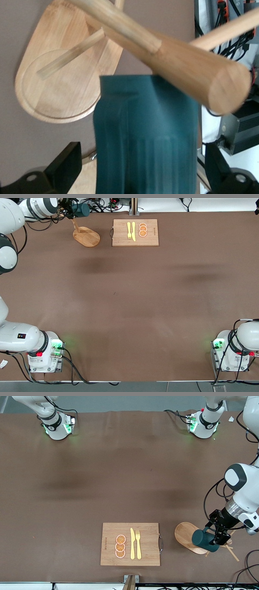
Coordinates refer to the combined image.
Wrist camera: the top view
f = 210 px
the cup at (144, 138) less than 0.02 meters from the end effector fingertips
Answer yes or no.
No
